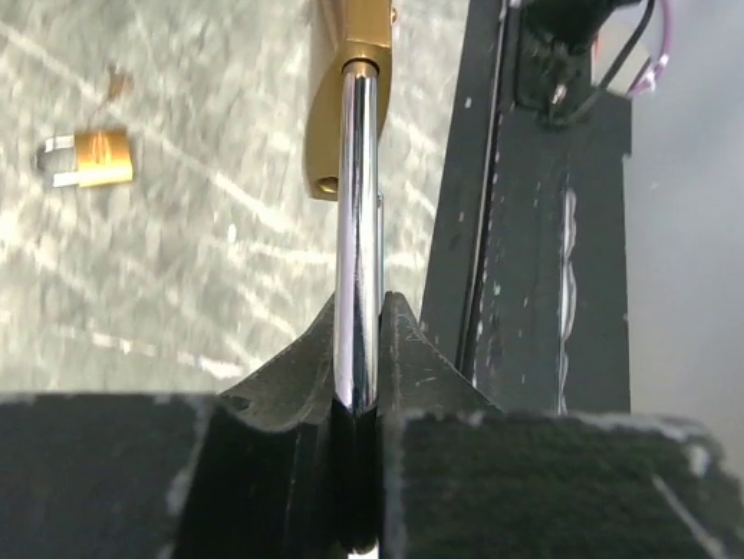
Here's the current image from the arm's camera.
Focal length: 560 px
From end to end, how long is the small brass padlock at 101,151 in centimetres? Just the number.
5.8
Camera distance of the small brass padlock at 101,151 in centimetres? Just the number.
35.4
